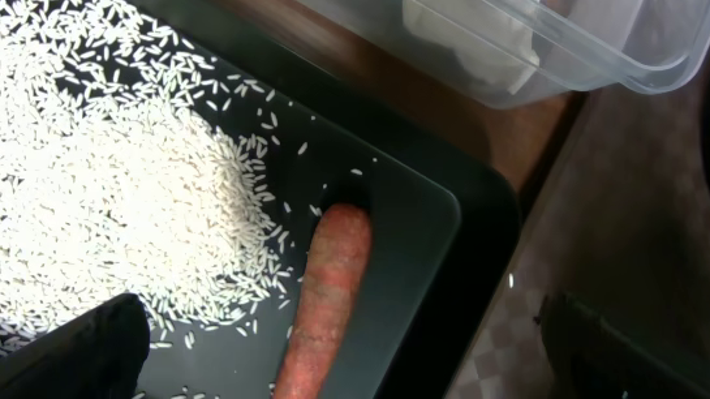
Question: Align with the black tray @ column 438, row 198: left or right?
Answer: right

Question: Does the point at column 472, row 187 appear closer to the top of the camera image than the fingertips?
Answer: yes

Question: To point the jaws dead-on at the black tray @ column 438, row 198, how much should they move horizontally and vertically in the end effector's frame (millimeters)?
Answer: 51 mm to the right; 42 mm down

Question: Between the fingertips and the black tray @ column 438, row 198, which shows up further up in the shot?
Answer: the black tray @ column 438, row 198

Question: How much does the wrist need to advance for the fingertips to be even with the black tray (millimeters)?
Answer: 122 mm

